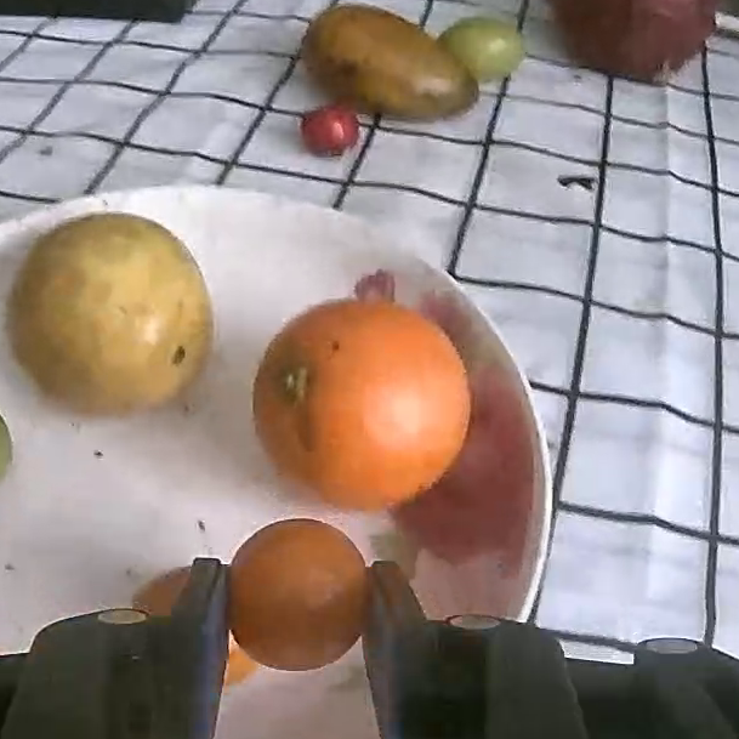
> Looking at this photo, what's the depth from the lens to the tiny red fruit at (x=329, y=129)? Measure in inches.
13.3 in
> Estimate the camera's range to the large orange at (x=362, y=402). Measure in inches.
7.9 in
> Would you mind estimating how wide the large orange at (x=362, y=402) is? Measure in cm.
5.1 cm
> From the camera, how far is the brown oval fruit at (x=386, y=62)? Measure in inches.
13.4 in
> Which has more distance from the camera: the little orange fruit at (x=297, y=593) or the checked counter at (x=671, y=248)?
the checked counter
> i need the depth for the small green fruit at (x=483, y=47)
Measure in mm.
364 mm
